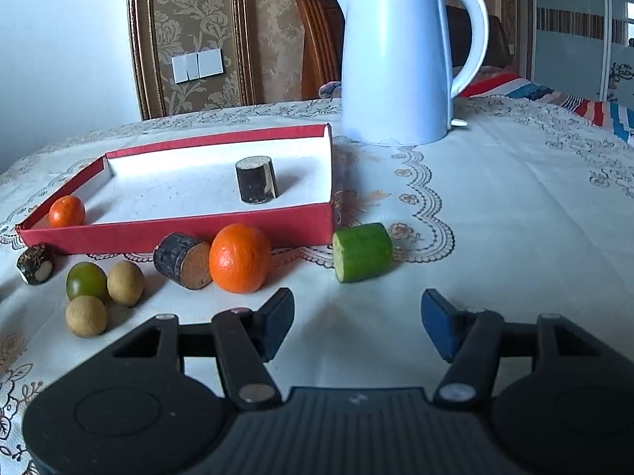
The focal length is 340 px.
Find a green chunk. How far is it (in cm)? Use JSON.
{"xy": [361, 249], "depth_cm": 20.1}
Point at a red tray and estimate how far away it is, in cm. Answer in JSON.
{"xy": [144, 193], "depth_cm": 33.8}
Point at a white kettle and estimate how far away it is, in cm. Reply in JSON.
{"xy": [399, 87], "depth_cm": 41.1}
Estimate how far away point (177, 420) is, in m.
0.044
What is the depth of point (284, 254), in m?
0.240
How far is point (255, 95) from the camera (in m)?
1.213
